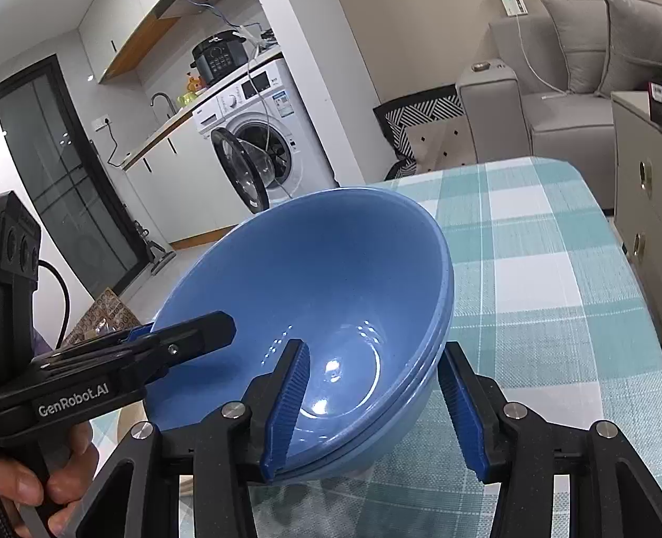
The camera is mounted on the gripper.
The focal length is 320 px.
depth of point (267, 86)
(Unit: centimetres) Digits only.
121.1
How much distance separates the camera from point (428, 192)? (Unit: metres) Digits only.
0.465
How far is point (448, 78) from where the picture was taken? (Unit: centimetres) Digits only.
137.2
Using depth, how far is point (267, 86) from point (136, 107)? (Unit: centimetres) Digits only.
185.4
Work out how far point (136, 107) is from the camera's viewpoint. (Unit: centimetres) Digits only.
218.7
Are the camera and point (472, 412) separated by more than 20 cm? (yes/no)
No
